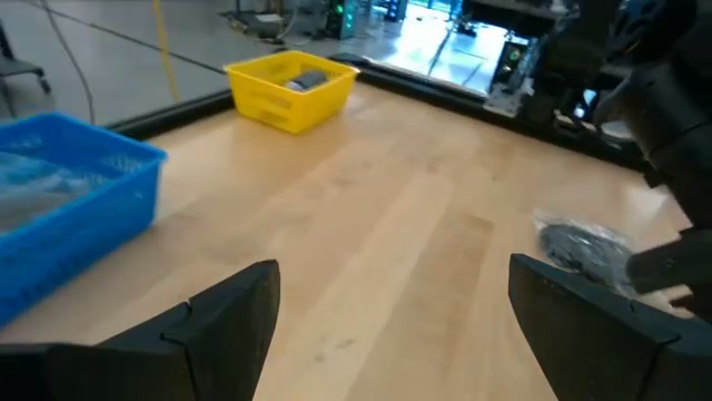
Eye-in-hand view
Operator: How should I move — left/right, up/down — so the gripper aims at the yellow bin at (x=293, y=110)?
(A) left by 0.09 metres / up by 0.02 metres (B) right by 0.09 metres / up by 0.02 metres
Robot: A
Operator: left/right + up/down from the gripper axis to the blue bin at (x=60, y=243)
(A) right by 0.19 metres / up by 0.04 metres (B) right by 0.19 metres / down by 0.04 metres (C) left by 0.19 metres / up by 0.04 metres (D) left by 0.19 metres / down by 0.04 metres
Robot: D
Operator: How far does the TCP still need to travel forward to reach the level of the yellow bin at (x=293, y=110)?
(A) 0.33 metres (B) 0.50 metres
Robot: A
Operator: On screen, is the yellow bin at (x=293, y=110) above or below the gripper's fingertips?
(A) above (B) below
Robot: A
